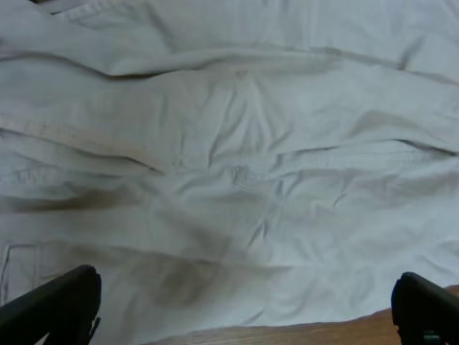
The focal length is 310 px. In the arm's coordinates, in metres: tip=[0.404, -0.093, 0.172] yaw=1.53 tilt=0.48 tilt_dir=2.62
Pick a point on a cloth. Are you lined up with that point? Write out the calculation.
Cloth: at (252, 152)
Where the gripper would land: (199, 206)
Offset right in the picture ≈ 0.047 m
Offset up in the picture ≈ 0.047 m
Picture right, in the arm's axes = (cos(yaw), sin(yaw)) = (cos(1.53), sin(1.53)) = (0.041, 0.999)
Picture up, in the arm's axes = (-sin(yaw), cos(yaw)) = (-0.999, 0.041)
Move = offset right × picture right + offset up × picture up = 0.047 × (0.041, 0.999) + 0.047 × (-0.999, 0.041) = (-0.045, 0.049) m
Target = tip + move = (0.404, -0.093) + (-0.045, 0.049) = (0.359, -0.044) m
Distance to move = √((-0.045)² + 0.049²) = 0.067 m
Lined up (within 0.02 m)? 0.067 ≥ 0.02, so no
